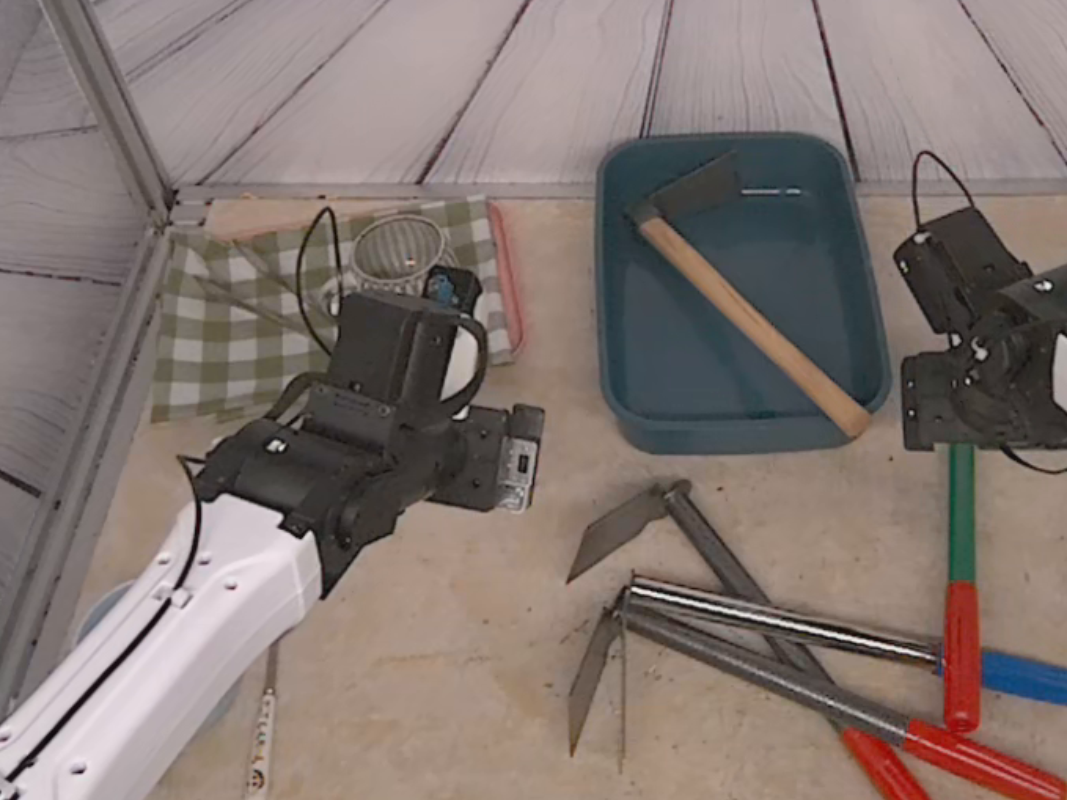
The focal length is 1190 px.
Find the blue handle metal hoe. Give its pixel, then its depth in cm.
(1030, 678), 86.7 cm
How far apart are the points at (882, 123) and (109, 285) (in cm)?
80.0
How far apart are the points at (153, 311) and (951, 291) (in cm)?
78.4
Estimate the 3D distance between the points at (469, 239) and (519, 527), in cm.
32.7
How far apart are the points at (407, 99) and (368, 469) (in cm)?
67.6
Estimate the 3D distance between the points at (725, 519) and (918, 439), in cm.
22.6
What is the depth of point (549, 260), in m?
1.166
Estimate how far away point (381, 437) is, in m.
0.617
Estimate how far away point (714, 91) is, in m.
1.187
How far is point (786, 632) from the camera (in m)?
0.885
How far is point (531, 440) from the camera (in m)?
0.751
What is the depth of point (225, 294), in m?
1.134
